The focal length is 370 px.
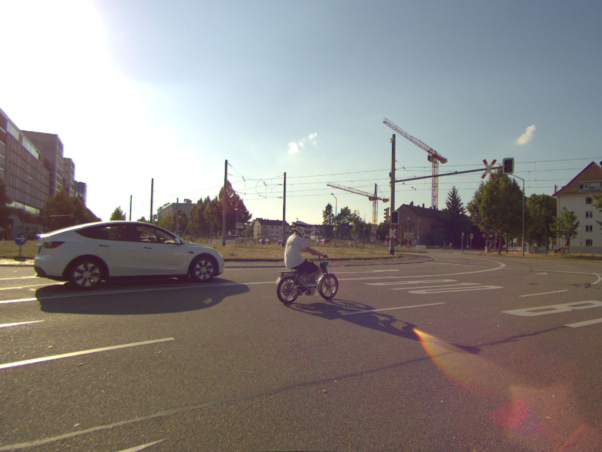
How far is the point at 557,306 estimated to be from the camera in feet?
26.8

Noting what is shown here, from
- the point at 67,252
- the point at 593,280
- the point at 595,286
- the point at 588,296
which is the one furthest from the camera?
the point at 593,280

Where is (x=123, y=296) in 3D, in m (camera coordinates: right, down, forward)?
(-3.83, 1.45, 7.91)

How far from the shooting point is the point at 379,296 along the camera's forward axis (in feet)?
28.9

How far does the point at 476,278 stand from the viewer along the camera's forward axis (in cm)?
1330

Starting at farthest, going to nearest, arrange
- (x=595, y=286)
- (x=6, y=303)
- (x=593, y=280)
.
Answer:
1. (x=593, y=280)
2. (x=595, y=286)
3. (x=6, y=303)

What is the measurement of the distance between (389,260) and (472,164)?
10.2 meters

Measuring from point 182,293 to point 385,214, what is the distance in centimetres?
2131

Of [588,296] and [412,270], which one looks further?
[412,270]

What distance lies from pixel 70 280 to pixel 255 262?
821 centimetres

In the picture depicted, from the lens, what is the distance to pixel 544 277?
14.3m

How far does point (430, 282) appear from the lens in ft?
38.3

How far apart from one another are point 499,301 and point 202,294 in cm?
677

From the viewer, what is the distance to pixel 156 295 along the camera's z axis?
8186 millimetres

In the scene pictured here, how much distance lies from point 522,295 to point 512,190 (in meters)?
48.6

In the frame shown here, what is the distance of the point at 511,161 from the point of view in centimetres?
2387

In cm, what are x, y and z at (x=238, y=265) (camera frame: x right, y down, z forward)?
(-252, 152, 1493)

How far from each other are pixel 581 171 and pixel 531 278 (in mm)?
82781

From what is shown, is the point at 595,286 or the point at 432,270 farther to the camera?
the point at 432,270

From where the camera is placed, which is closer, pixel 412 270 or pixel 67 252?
pixel 67 252

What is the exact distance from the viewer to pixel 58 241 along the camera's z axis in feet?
27.3

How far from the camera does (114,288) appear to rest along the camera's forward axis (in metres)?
8.86

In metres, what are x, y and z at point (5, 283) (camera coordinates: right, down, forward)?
(-7.37, 1.37, 9.12)
